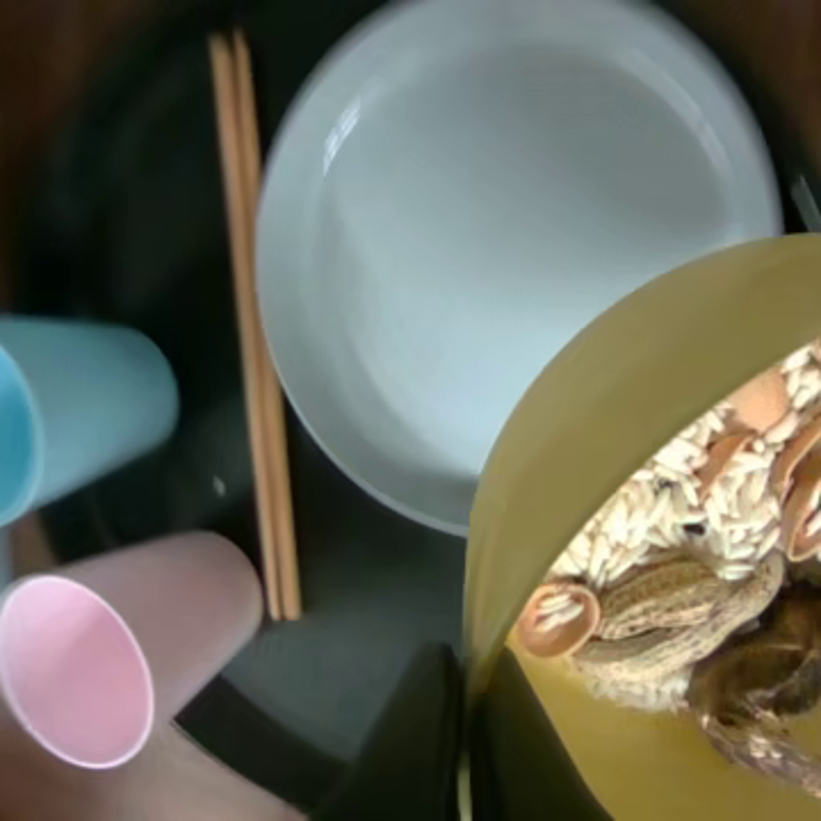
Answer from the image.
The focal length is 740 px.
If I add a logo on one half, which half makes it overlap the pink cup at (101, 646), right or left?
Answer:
left
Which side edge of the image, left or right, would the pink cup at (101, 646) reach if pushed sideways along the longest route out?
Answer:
right
